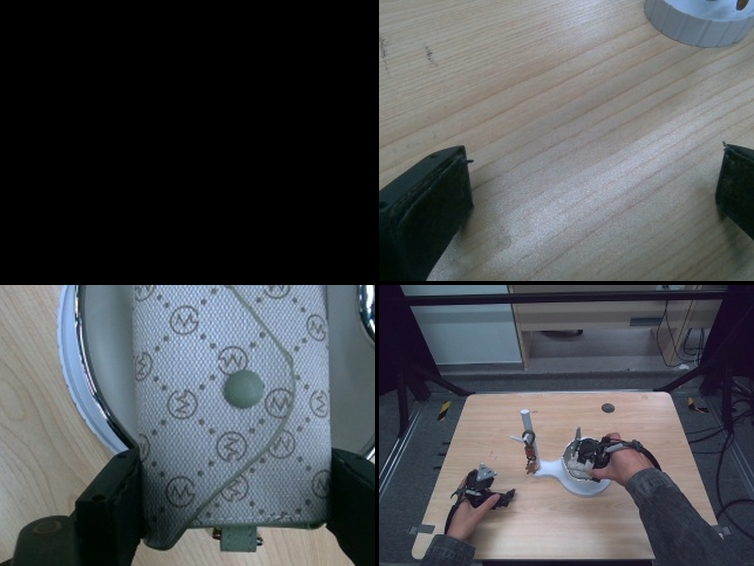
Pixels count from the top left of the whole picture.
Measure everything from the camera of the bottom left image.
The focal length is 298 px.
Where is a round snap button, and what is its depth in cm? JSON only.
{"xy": [243, 389], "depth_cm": 8.0}
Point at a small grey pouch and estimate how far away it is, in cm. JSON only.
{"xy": [231, 401], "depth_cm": 8.1}
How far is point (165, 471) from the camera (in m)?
0.083
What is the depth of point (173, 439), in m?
0.082
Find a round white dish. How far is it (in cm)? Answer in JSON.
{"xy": [94, 388], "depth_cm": 11.0}
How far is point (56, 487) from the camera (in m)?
0.181
